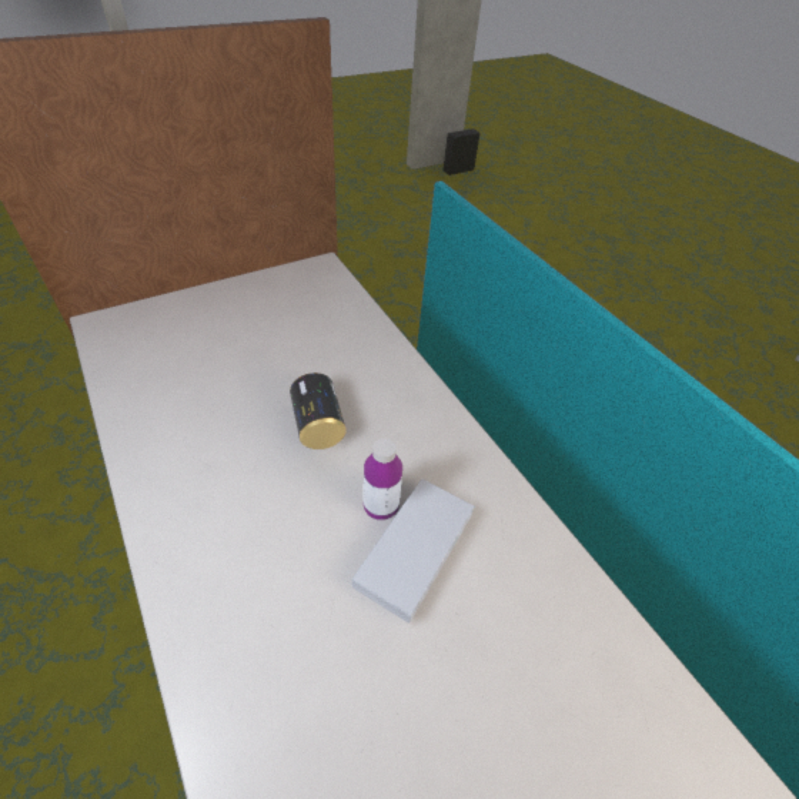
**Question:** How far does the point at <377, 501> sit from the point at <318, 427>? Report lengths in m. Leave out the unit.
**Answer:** 0.153

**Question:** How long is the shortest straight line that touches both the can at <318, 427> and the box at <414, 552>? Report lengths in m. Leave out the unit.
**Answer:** 0.143

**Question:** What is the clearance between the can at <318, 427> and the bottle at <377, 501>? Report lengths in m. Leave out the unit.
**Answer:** 0.096

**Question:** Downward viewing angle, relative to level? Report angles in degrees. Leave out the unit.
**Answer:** 47

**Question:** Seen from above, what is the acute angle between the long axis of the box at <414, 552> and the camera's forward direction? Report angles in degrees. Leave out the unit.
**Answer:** 27

